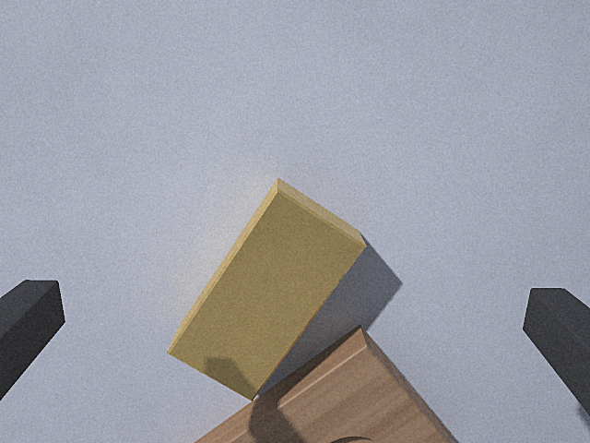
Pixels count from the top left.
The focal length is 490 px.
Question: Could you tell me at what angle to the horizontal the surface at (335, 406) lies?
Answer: 0°.

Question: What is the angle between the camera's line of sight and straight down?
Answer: 15°.

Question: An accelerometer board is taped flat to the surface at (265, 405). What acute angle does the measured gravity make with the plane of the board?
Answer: 0°.

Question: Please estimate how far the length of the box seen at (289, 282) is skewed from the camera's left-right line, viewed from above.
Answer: 56°.

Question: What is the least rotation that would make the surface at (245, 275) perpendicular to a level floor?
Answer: 90°.

